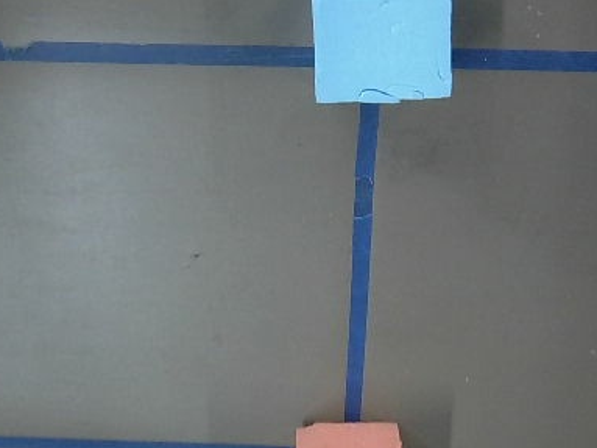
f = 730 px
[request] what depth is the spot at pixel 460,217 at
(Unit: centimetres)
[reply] 39.7 centimetres
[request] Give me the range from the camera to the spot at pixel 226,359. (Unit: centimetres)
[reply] 43.0 centimetres
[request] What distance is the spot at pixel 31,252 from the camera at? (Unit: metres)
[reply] 0.415 metres
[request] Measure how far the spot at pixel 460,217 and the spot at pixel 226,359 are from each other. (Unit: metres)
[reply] 0.160 metres
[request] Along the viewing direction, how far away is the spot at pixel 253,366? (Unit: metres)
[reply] 0.430 metres
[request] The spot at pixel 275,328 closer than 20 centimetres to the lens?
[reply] nope
